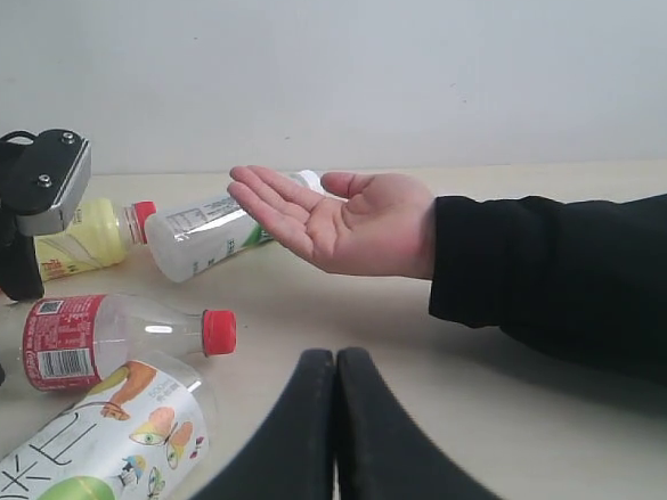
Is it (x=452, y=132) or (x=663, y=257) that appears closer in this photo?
(x=663, y=257)

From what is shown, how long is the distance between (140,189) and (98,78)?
139 mm

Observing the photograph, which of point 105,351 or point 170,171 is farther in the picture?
point 170,171

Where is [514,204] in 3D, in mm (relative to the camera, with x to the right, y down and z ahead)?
(109, -28, 340)

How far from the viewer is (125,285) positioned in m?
0.511

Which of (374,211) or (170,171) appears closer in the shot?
(374,211)

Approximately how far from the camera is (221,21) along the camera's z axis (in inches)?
24.23

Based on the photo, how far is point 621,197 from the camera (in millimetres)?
593

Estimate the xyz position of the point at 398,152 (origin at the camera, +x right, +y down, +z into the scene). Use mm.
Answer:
(80, -120, 685)

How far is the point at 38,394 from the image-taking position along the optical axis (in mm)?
399

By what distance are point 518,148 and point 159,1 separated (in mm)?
441

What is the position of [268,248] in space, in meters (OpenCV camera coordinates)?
(-0.064, -0.001, 0.550)

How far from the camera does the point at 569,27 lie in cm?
58.7

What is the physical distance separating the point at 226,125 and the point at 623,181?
0.461 m

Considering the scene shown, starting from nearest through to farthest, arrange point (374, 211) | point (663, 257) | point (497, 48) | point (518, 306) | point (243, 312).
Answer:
point (663, 257) → point (518, 306) → point (374, 211) → point (243, 312) → point (497, 48)

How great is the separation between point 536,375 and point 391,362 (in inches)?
3.86

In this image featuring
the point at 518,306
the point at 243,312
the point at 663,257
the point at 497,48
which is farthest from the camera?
the point at 497,48

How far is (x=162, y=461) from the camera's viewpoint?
11.81 inches

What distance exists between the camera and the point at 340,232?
1.207ft

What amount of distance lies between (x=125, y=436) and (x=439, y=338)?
231 millimetres

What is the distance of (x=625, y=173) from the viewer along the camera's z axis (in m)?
0.643

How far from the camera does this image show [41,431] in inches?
11.42

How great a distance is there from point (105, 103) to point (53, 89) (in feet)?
0.210
